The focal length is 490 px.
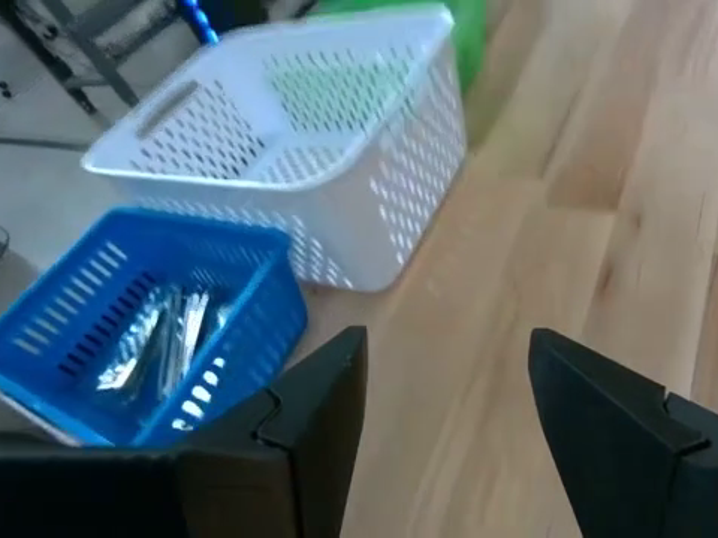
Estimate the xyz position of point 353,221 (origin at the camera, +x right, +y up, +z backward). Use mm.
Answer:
(-2, 21, -218)

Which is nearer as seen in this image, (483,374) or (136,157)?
(483,374)

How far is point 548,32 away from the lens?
1.223 feet

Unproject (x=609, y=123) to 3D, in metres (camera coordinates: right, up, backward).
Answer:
(0.151, 0.088, -0.279)

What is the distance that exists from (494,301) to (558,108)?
0.158 metres

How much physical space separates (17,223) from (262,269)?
3.142 meters

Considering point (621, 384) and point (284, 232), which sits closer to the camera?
point (621, 384)

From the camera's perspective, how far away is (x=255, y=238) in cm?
24.2

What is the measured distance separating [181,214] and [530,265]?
0.618 feet

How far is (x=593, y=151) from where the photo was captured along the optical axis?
26.9cm

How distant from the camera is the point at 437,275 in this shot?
9.99 inches

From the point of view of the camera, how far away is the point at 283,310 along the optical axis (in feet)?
0.791

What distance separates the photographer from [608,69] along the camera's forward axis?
0.313 meters

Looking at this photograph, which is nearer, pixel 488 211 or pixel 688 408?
pixel 688 408

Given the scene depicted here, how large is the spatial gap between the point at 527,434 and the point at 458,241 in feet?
0.375

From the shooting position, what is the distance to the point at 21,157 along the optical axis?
3.456m

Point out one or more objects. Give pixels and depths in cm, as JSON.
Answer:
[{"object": "blue bin", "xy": [135, 320], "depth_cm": 31.3}]

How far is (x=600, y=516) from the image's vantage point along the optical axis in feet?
0.235
